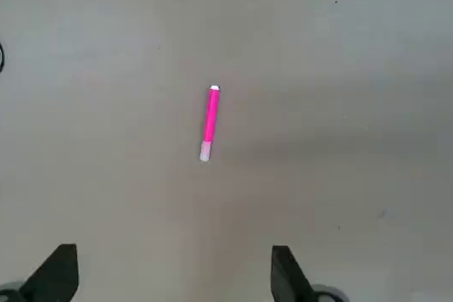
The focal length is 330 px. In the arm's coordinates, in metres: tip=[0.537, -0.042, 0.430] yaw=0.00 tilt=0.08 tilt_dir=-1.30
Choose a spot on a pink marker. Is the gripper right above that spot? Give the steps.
Pink marker: pixel (212, 105)
Spot straight below the gripper: (188, 124)
Offset right in the picture ≈ 0.041 m
Offset up in the picture ≈ 0.033 m
Picture right, in the arm's axes = (cos(yaw), sin(yaw)) = (cos(0.00), sin(0.00)) = (1.000, 0.000)
Picture up, in the arm's axes = (-sin(yaw), cos(yaw)) = (0.000, 1.000)
Move = offset right × picture right + offset up × picture up = 0.041 × (1.000, 0.000) + 0.033 × (0.000, 1.000) = (0.041, 0.033) m
Target = tip + move = (0.537, -0.042) + (0.041, 0.033) = (0.578, -0.009) m
Distance to move = √(0.041² + 0.033²) = 0.053 m
Lined up (within 0.02 m)? 0.053 ≥ 0.02, so no
